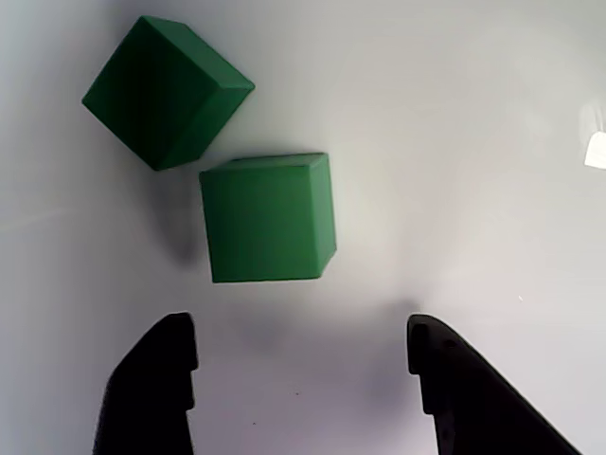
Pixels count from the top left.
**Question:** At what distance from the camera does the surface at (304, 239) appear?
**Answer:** Approx. 0.083 metres

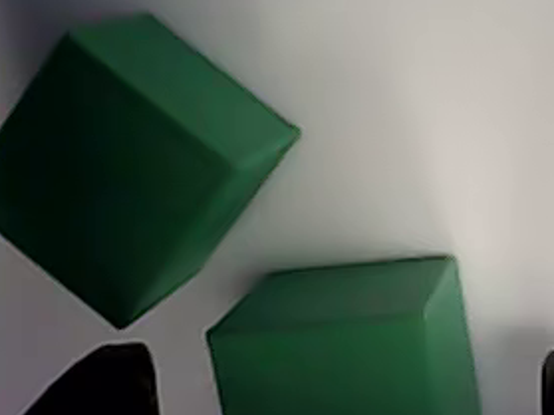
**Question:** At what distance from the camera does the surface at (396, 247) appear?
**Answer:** Approx. 0.103 metres

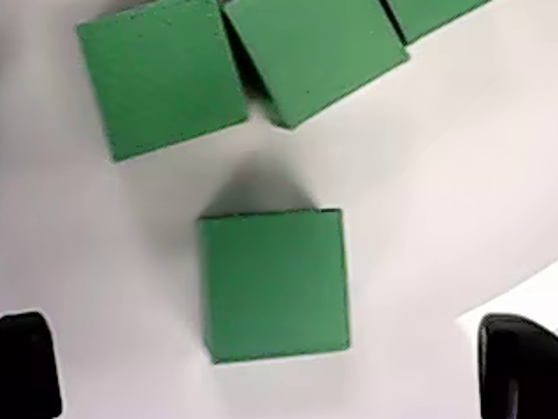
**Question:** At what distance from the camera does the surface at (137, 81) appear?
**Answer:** Approx. 0.147 metres

